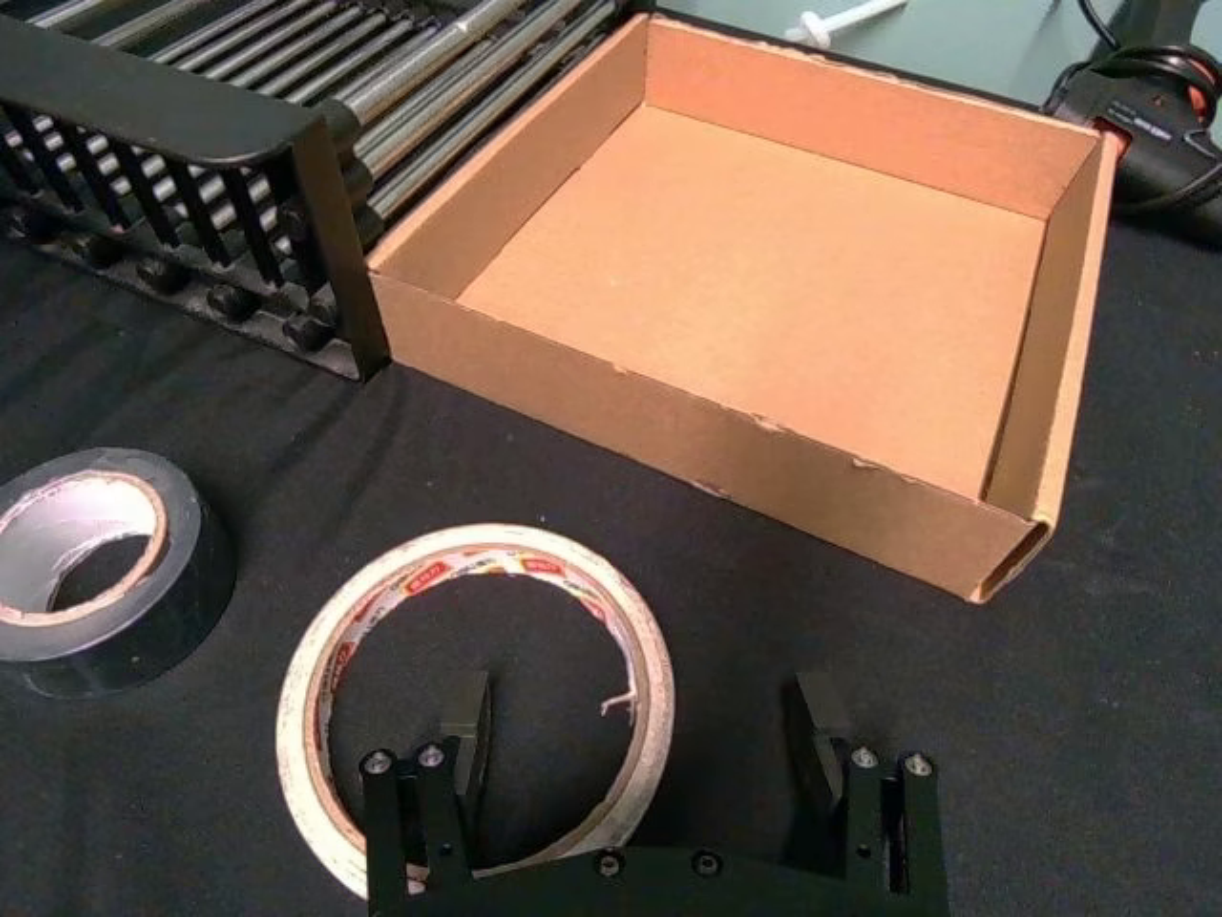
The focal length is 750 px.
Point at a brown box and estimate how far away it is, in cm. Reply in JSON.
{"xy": [795, 277], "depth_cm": 28.3}
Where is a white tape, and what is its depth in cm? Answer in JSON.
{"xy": [447, 554], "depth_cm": 20.4}
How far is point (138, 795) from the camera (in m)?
0.17
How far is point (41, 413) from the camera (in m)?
0.24
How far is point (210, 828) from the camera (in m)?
0.17
